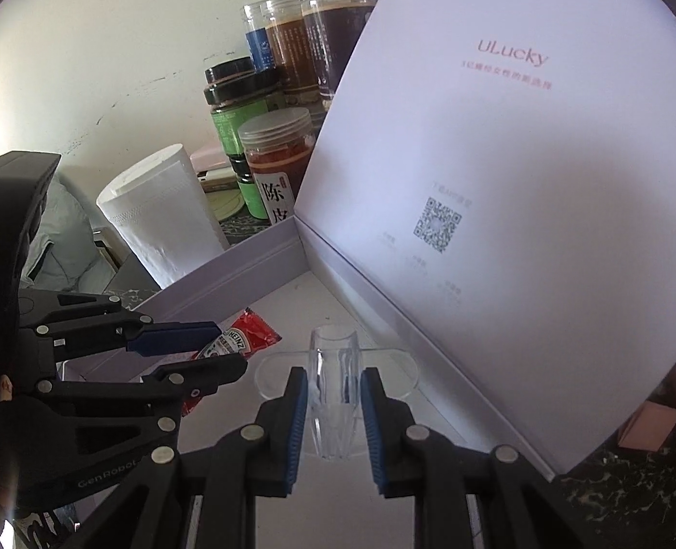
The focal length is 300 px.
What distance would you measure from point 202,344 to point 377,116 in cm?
16.4

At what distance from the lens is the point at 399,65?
130 millimetres

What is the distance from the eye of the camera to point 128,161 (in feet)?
1.496

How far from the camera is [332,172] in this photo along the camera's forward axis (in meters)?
0.175

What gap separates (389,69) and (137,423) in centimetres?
20.3

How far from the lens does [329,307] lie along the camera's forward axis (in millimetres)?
216

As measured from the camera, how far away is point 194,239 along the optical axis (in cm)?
19.0

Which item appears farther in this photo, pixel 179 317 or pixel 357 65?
pixel 179 317

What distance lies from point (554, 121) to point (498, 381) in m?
0.103

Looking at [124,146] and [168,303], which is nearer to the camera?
[168,303]

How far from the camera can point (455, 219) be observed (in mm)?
115

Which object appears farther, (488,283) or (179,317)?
(179,317)

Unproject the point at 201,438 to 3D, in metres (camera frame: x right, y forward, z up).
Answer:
(-0.090, 0.157, -0.106)

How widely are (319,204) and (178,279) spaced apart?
0.356 feet

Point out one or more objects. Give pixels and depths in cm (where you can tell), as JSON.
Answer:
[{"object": "clear plastic holder", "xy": [335, 389]}, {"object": "sachet", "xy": [233, 346], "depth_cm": 16.3}]

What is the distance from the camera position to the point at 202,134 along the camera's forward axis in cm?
39.5

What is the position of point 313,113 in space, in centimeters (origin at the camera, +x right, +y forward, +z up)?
(-1.9, 21.4, 13.0)

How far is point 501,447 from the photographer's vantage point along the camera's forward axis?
62 millimetres
